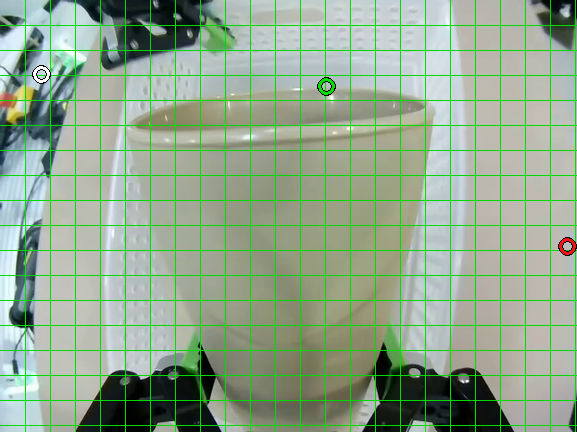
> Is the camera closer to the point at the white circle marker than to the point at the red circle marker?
No
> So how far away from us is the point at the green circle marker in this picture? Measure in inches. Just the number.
10.5
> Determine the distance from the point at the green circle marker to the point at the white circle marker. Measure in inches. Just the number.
30.8
